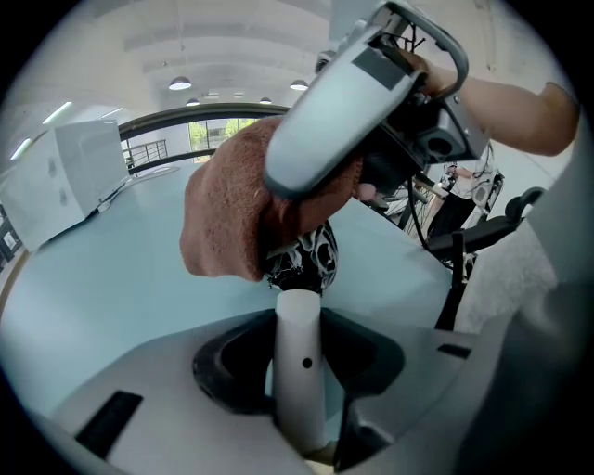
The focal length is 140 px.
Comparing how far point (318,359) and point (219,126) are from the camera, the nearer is point (318,359).
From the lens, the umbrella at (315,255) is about 8.1 centimetres away.
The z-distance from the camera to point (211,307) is 10.8 centimetres.
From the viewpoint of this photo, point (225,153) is 7.2 centimetres away.
